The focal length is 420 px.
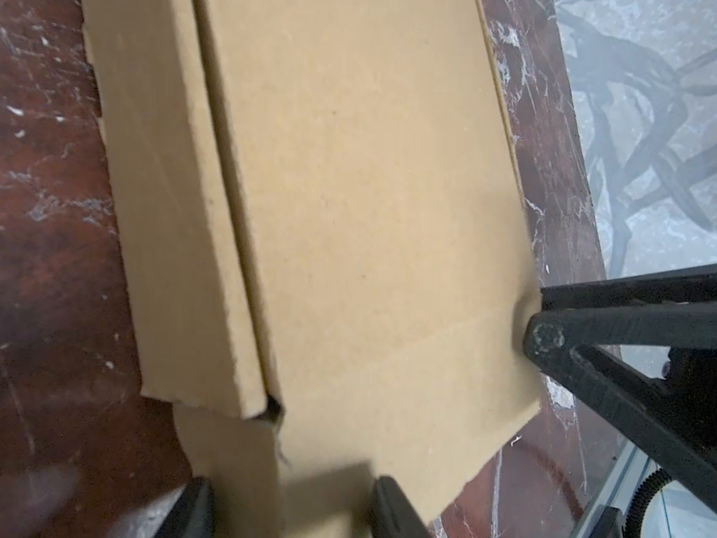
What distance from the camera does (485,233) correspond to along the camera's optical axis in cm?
15.6

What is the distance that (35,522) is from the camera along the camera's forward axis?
0.08 m

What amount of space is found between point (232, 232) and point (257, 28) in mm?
42

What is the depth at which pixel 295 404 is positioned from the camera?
8.0 cm

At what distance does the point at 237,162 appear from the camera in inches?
3.02

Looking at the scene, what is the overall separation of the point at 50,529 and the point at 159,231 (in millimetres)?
68

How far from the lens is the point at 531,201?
37.3 centimetres

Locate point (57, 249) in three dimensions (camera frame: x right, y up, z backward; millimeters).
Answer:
(-75, 5, -94)

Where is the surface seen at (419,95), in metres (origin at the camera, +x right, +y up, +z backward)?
(0.018, 0.051, -0.135)

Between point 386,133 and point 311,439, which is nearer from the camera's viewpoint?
point 311,439

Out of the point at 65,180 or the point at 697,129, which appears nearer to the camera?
the point at 65,180

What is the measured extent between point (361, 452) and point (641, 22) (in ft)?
2.09

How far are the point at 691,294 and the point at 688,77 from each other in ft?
1.55

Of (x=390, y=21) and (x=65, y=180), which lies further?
(x=390, y=21)

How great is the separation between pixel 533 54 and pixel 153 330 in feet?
1.54

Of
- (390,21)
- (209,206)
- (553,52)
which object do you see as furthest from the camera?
(553,52)

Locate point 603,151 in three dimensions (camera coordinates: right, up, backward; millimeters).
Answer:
(300, 138, -577)

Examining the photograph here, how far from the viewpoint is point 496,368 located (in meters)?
0.15

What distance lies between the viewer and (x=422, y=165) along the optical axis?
5.10 inches

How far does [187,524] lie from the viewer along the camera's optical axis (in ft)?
0.24

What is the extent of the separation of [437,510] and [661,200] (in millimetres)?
552

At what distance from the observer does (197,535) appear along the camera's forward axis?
78 mm

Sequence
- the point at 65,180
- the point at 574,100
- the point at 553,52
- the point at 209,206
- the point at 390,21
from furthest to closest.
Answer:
the point at 574,100 → the point at 553,52 → the point at 390,21 → the point at 65,180 → the point at 209,206
